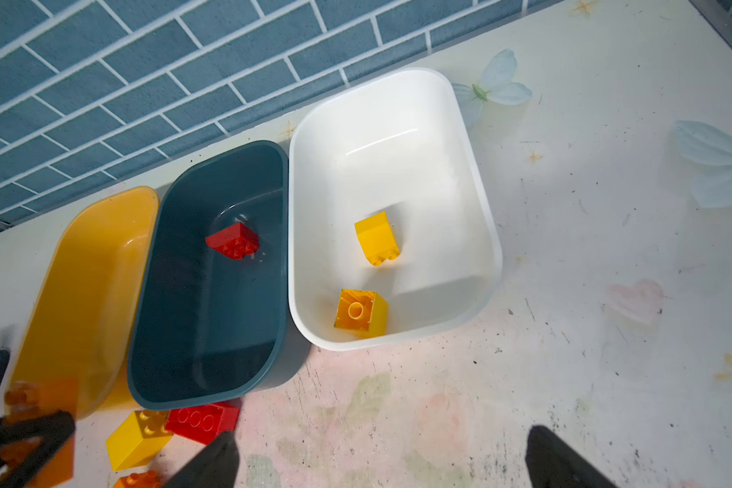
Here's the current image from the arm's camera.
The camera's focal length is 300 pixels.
Input: Would a left-to-right scan of this photo reach the yellow lego @ <376, 236> before the red lego @ <236, 241>?
Output: no
Input: To keep a tool well away from the small yellow plastic brick @ <361, 309>, on which side of the red lego @ <236, 241> should it wait, right or left in the image?
Output: left
